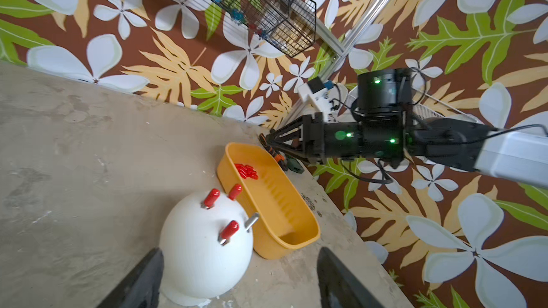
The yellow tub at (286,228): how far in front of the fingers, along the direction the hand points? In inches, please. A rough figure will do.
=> 11
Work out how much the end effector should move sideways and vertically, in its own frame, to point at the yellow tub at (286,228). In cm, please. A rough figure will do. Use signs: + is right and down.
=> [10, 30]
